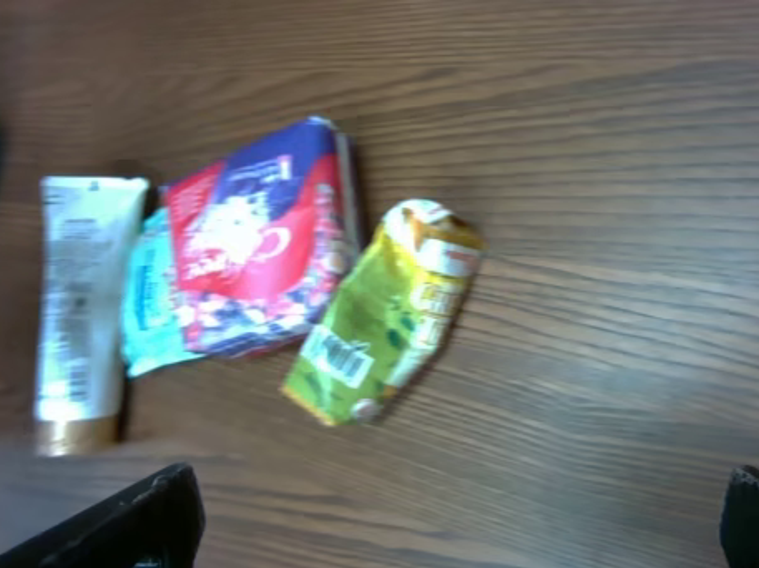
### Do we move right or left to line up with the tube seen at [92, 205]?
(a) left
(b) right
a

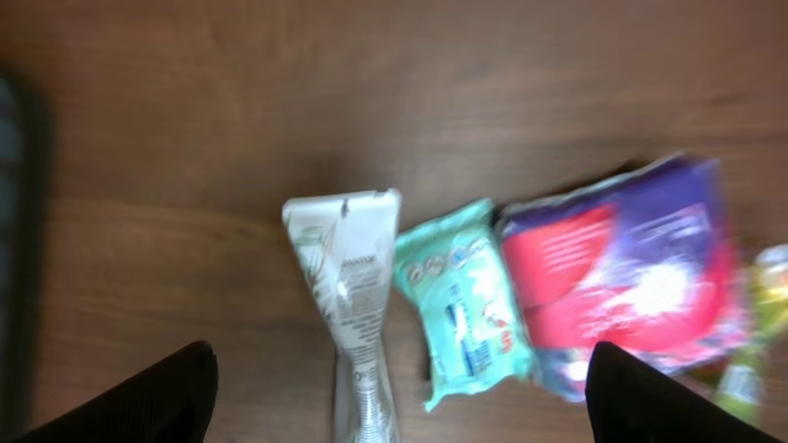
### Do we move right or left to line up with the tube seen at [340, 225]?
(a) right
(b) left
b

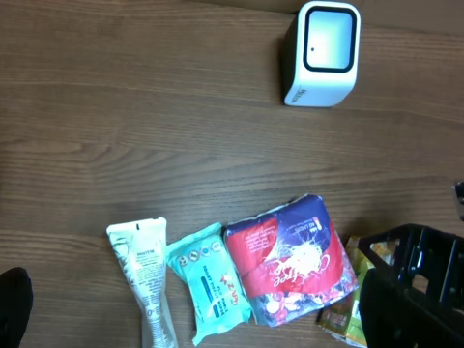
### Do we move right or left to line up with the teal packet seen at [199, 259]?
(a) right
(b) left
a

